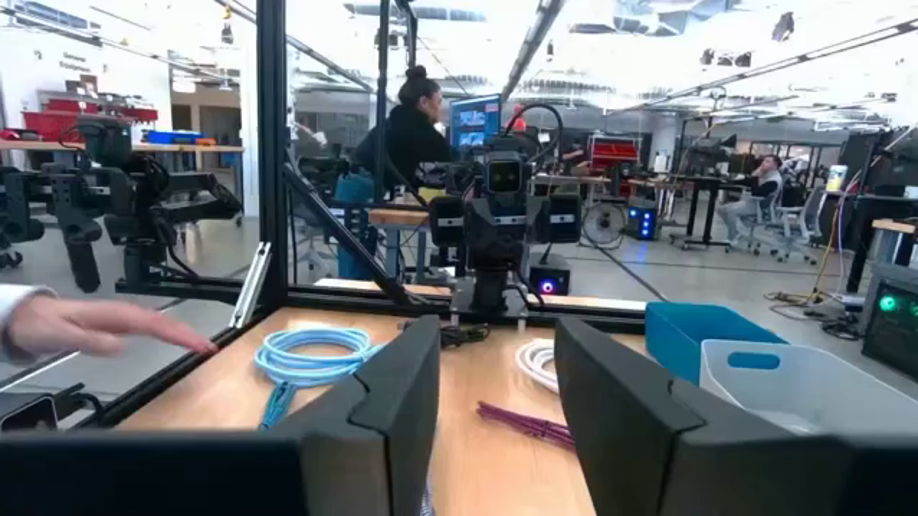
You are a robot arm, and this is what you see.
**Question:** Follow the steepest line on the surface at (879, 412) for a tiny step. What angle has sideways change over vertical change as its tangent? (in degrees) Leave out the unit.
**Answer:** 2

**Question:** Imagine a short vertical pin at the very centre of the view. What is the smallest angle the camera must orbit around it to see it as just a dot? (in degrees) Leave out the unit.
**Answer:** 77

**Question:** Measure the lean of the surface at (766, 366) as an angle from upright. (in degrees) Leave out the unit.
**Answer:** 6

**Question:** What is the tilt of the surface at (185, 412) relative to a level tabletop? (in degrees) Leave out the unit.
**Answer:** 0

